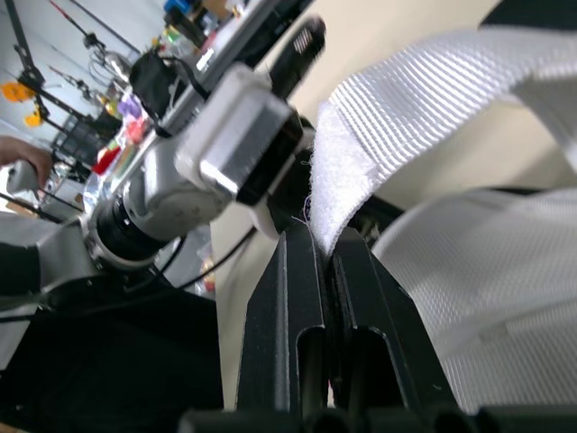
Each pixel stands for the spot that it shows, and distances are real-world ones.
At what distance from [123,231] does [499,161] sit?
248 mm

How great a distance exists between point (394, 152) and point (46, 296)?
0.302 meters

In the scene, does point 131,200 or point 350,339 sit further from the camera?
point 131,200

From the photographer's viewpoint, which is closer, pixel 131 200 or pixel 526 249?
pixel 526 249

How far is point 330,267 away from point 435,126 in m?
0.037

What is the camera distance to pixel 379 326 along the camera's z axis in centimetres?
6.1

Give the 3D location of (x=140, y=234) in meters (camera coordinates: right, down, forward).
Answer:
(-0.107, 0.012, 0.254)

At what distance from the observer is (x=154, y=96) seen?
1186 millimetres

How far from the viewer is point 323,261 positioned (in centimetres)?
7.7

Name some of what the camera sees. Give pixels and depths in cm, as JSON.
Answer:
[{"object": "white woven strap", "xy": [432, 98], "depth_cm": 7.5}]

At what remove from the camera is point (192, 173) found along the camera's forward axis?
132mm

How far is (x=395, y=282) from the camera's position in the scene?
0.225 feet

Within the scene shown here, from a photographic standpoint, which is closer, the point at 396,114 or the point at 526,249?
the point at 396,114

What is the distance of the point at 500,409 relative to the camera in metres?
0.047

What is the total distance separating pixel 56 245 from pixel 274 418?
0.293m

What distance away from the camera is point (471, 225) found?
4.89 inches

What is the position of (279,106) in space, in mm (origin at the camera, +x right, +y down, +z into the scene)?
(-4, -40, 126)

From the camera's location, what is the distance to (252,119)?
124 mm
